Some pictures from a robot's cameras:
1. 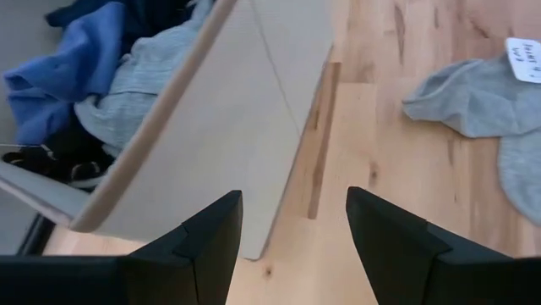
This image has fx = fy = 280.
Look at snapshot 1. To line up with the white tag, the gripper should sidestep right.
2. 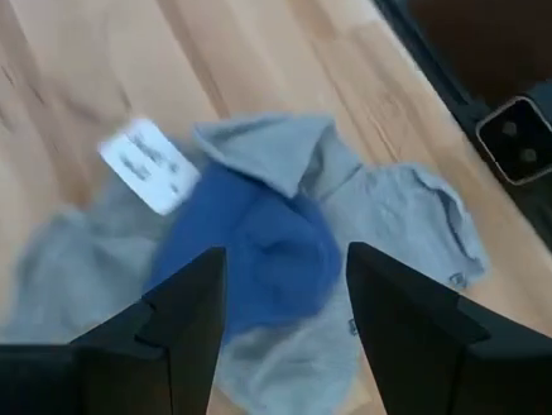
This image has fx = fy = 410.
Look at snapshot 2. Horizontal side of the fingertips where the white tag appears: left
